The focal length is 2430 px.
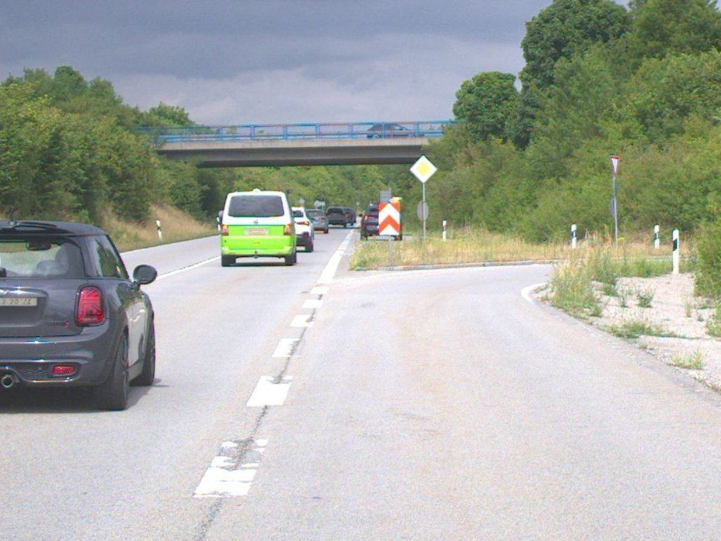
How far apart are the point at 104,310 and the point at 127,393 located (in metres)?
0.60

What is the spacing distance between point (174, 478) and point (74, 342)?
387 cm

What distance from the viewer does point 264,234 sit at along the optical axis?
2432 inches

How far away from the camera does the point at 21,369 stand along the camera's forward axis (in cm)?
1678

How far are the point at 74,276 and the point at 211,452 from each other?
9.00 feet

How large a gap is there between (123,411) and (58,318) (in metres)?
0.86

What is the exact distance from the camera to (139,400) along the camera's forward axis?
18.2m

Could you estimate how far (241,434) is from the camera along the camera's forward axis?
1559 cm

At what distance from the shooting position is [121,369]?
667 inches

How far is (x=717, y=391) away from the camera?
62.2ft

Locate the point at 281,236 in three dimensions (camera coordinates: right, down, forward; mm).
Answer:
(-2001, -860, 61819)

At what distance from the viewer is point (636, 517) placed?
37.9 feet

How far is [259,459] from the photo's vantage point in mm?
14195

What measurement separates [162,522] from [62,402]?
672 cm

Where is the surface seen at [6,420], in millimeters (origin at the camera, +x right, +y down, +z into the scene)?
(-2436, 1020, 16813)

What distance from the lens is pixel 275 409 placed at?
17.5 m

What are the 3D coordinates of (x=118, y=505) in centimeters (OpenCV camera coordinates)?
(-121, 117, 1225)
